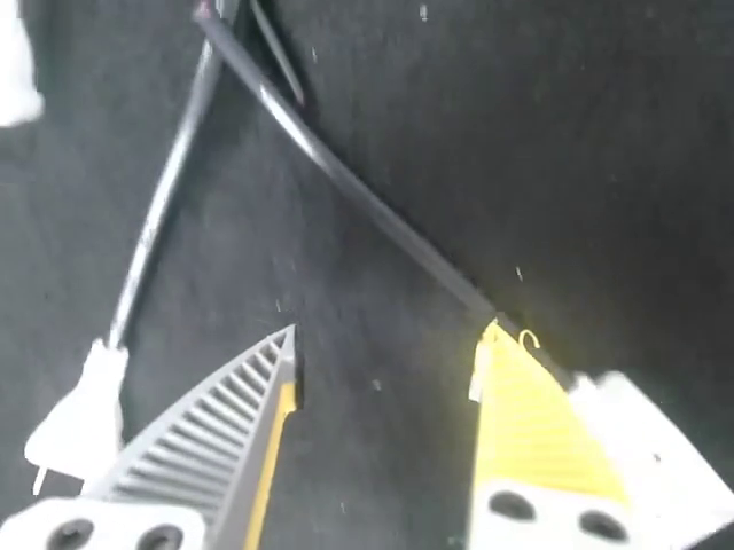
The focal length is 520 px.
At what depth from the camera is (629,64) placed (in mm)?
126

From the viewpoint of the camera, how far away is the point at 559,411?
3.83 inches

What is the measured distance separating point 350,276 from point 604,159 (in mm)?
72

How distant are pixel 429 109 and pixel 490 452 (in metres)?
0.081

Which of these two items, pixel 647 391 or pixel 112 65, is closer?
pixel 112 65

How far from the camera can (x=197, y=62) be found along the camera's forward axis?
124 mm

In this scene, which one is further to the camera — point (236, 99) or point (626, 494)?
point (236, 99)

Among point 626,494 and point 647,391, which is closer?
point 626,494

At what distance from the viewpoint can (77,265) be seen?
140mm

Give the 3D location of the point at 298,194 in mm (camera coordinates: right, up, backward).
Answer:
(-14, 19, -134)

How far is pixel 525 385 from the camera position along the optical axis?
106 mm

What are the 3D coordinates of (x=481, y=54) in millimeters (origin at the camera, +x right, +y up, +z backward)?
(30, 50, -125)

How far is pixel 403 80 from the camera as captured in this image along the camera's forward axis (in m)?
0.126

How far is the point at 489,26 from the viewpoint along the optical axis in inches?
4.83

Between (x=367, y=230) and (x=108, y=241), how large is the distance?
0.068 meters

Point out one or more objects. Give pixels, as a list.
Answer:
- cable [343, 183]

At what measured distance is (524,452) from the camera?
0.291ft
